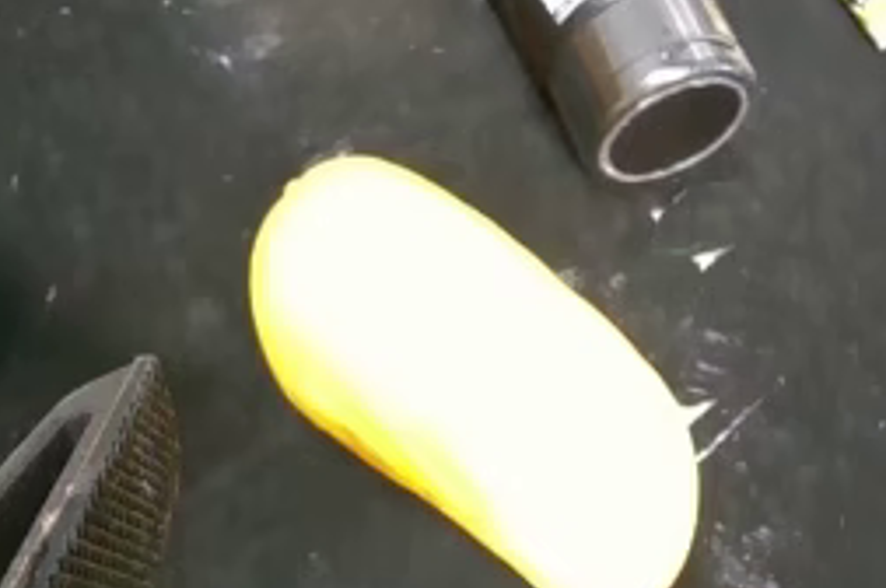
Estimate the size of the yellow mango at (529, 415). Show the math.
True span: about 11.5 cm
Opposite edges: (267, 222), (692, 536)
Span in the image = sqrt((692 - 267)^2 + (536 - 222)^2) = 528 px
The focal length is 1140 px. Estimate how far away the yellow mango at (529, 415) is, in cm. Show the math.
Depth = focal length * true span / span in the image = 1140 * 11.5 / 528 = 24.8 cm
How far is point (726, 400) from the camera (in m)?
0.305
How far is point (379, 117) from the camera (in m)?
0.293
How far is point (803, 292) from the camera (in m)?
0.323
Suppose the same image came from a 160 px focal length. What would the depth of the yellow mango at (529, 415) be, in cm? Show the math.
Depth = focal length * true span / span in the image = 160 * 11.5 / 528 = 3.5 cm
